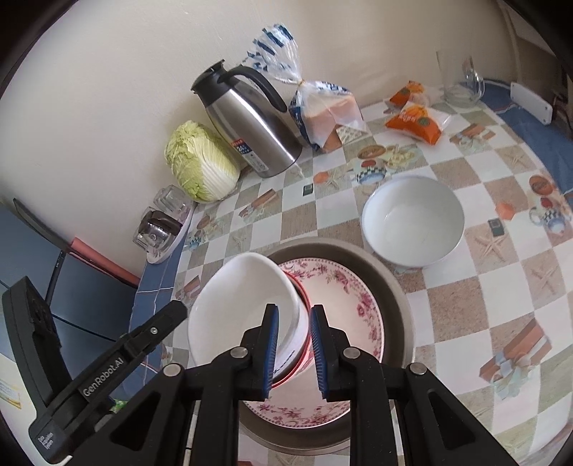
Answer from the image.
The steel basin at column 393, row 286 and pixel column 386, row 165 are 9.0 in apart.
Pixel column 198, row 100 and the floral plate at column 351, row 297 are 22.3 in apart.
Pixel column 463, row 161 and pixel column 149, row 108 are 28.7 in apart.
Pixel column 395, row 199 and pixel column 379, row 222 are 1.4 in apart.
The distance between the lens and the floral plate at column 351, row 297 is 8.5 in.
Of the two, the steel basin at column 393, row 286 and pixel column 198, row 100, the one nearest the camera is the steel basin at column 393, row 286.
